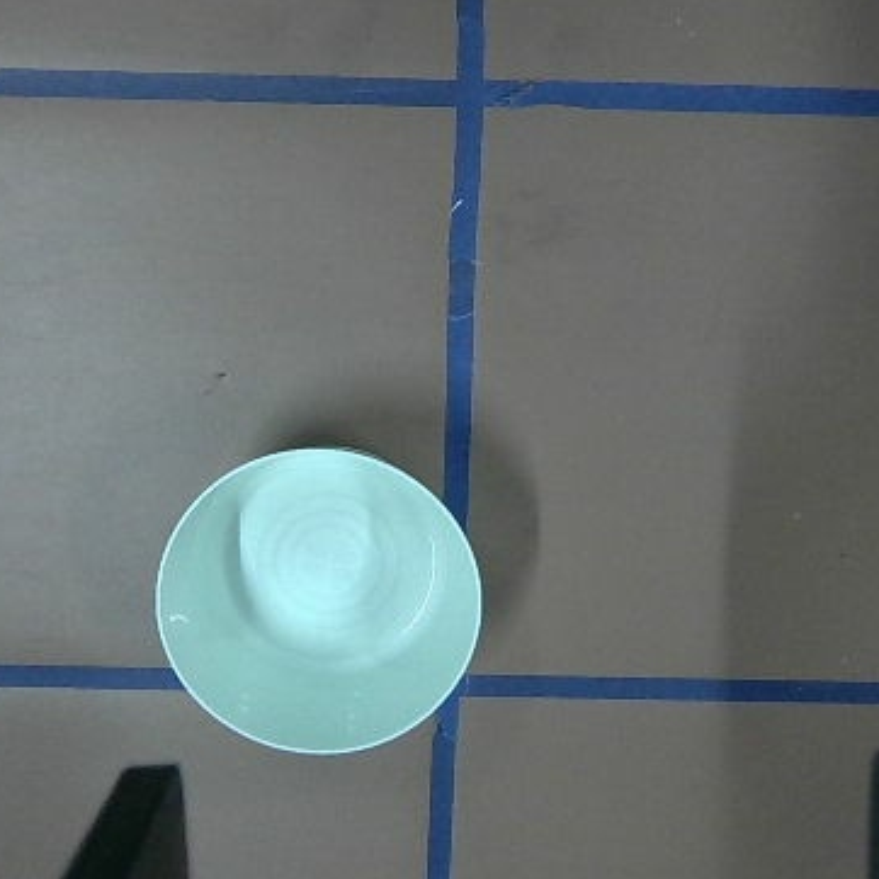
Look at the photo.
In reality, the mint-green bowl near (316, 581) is 0.12 metres wide.
